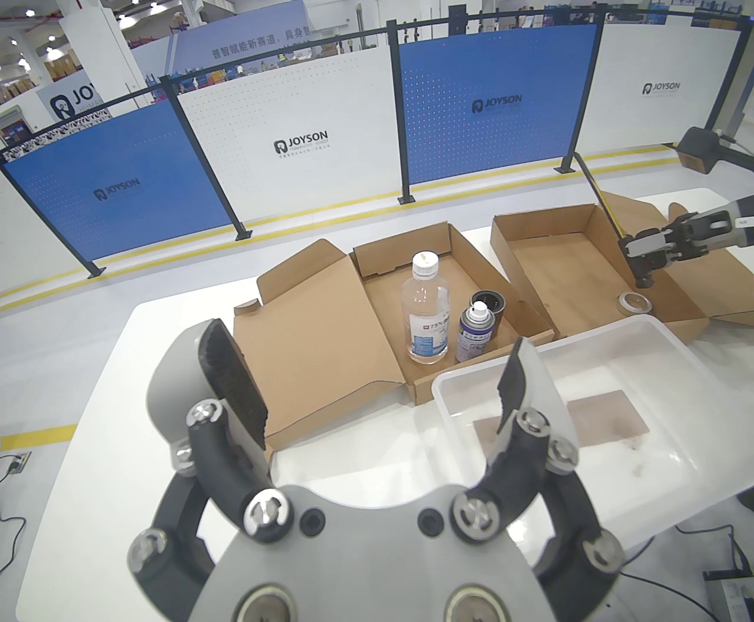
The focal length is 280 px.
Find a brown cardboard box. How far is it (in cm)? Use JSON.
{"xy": [323, 344], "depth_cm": 45.2}
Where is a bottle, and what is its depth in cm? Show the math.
Pixel: (425, 294)
Edges: (403, 307), (449, 307)
Size in pixels = 449 - 403 = 46 px
Actual size ≈ 6.0 cm
Distance = focal length · actual size / size in pixels = 280 · 6.0 / 46 = 36.5 cm
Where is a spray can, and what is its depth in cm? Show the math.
Pixel: (478, 320)
Edges: (459, 330), (491, 334)
Size in pixels = √((491 - 459)² + (334 - 330)²) = 32 px
Actual size ≈ 4.1 cm
Distance = focal length · actual size / size in pixels = 280 · 4.1 / 32 = 35.9 cm
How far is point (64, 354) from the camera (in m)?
1.828
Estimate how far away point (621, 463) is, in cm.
31.9
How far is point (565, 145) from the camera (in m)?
2.314
